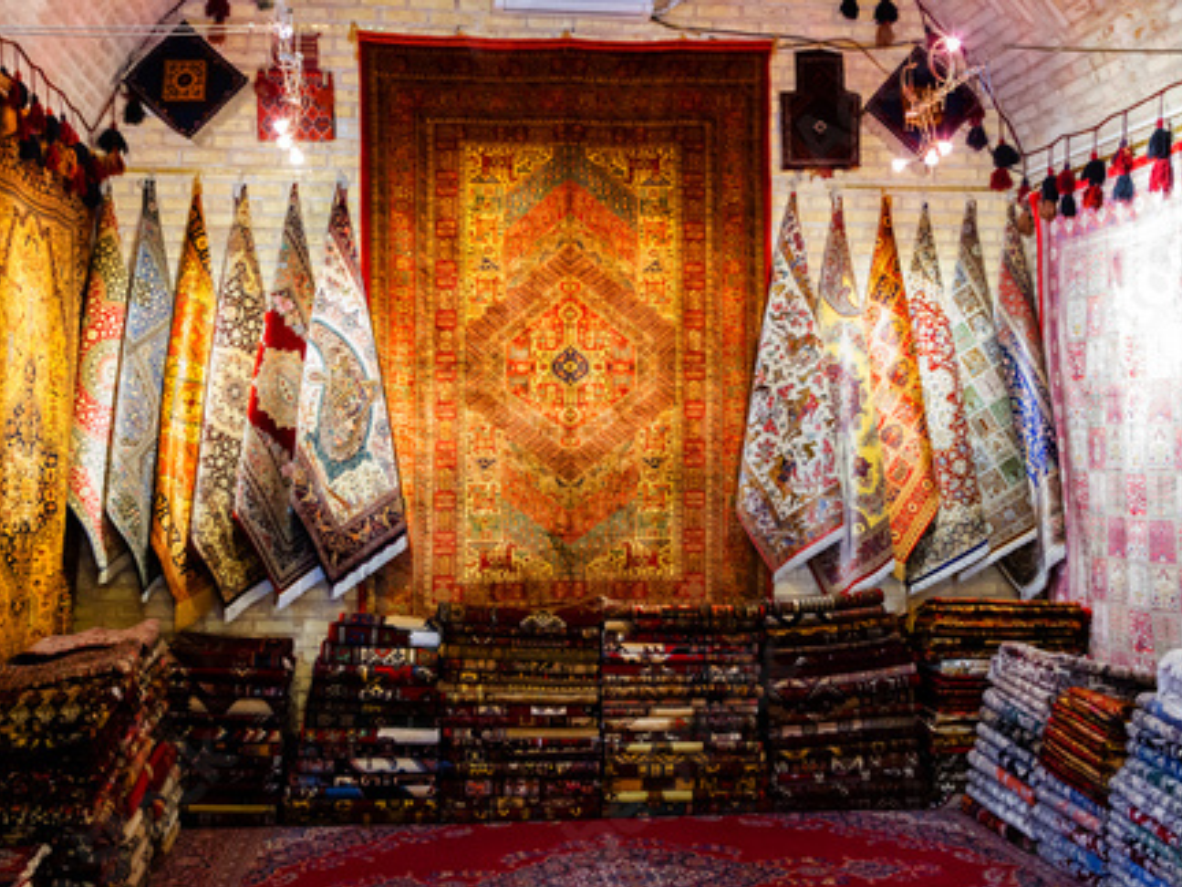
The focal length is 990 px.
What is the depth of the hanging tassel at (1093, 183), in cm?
439.1
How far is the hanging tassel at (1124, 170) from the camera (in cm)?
425.8
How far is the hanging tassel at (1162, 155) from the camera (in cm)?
403.5
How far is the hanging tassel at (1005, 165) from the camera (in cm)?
478.9
